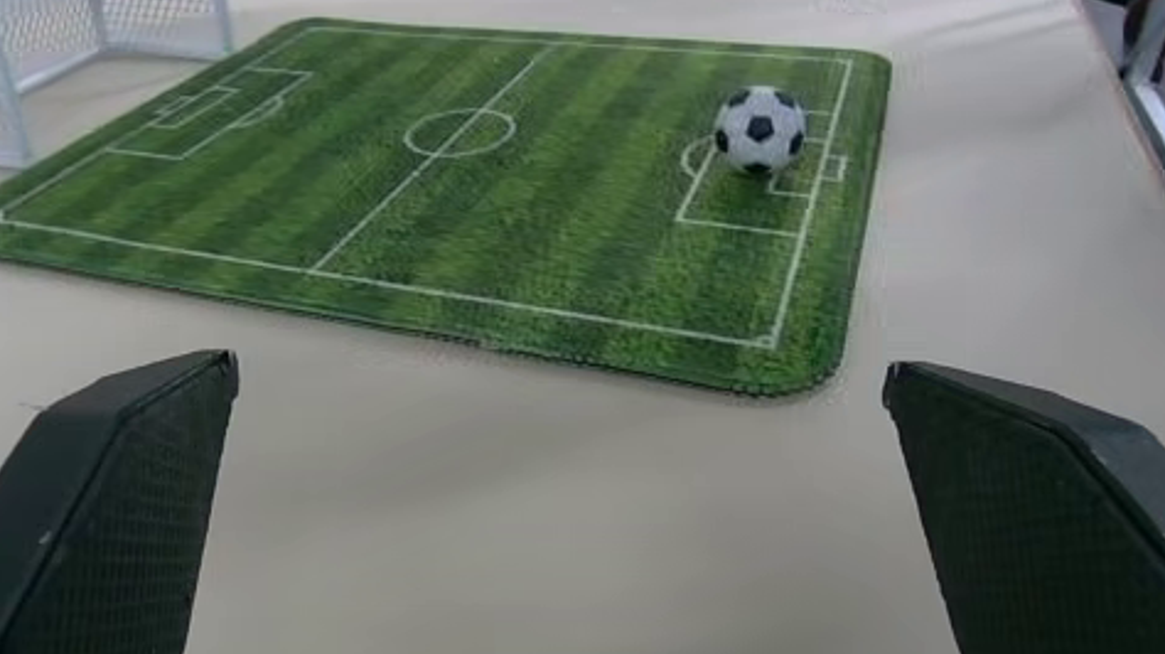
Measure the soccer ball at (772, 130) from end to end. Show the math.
Actual size ≈ 2.2 cm
Endpoints: (716, 130), (804, 130)
Apparent size = 804 - 716 = 88 px
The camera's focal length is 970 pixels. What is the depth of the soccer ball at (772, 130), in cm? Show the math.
Depth = focal length × actual size / apparent size = 970 × 2.2 / 88 = 24.2 cm
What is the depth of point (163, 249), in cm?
24.5
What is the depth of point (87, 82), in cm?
36.7
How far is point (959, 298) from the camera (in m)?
0.20
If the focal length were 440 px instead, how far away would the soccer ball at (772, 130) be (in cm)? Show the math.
Depth = focal length × actual size / apparent size = 440 × 2.2 / 88 = 11.0 cm
